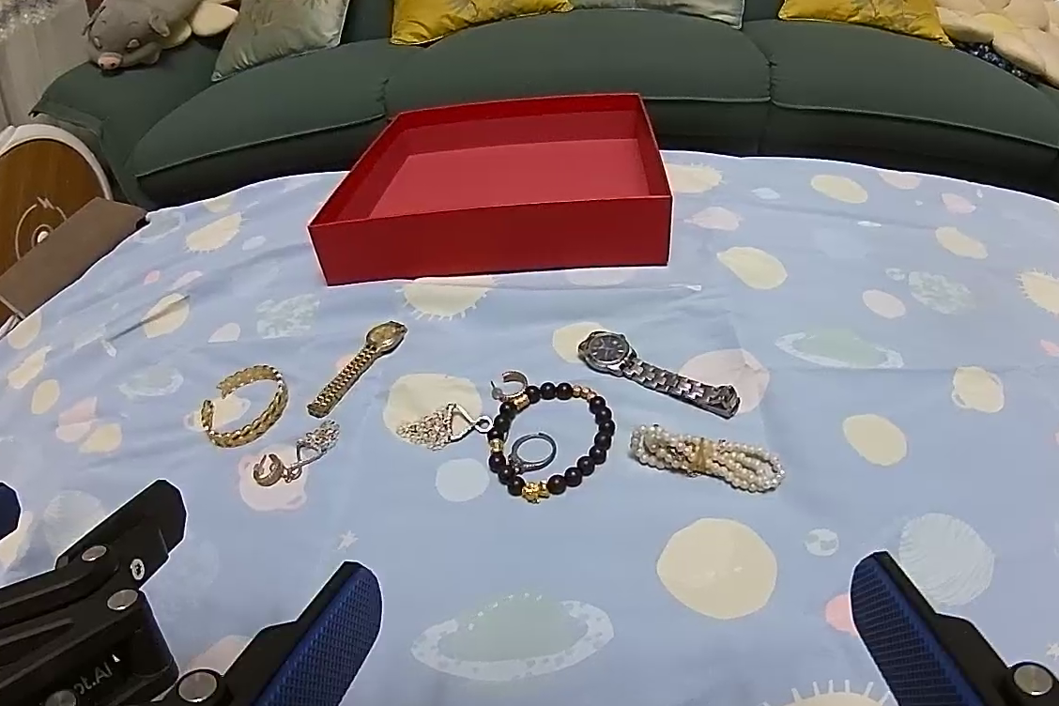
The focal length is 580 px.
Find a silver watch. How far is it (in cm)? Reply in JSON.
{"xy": [607, 352], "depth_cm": 30.6}
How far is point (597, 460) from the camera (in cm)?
26.1
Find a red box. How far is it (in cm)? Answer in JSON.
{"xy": [550, 182], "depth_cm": 47.2}
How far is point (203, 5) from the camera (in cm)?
104.0
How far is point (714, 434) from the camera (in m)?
0.271
